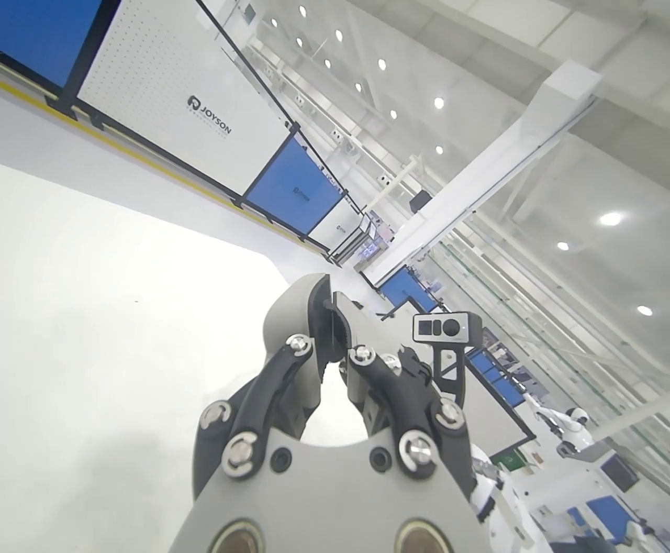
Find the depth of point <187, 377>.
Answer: 0.297 m.
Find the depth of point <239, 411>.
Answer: 0.071 m.
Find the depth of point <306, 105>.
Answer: 4.864 m.
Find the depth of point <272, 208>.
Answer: 2.947 m.
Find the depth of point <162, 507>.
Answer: 0.196 m.
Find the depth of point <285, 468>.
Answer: 0.060 m.
